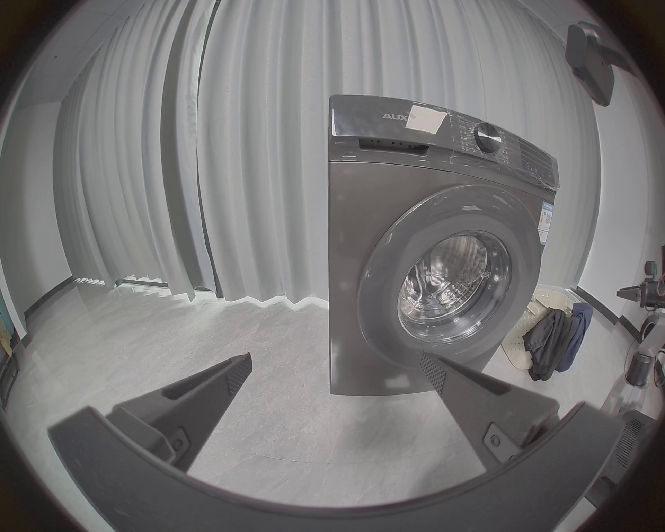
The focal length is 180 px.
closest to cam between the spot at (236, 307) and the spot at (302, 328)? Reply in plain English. The spot at (302, 328), it seems.
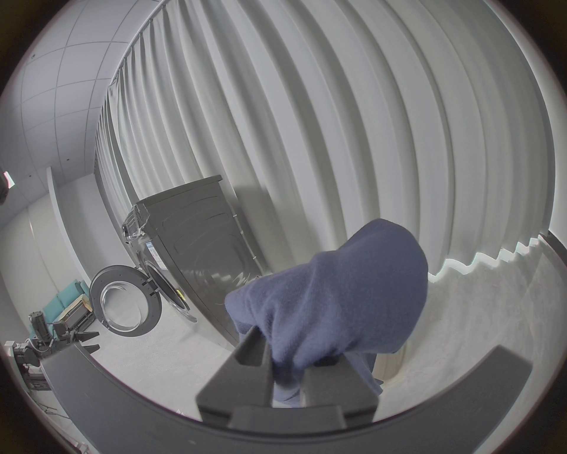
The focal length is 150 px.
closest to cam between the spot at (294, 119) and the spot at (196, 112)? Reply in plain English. The spot at (294, 119), it seems.
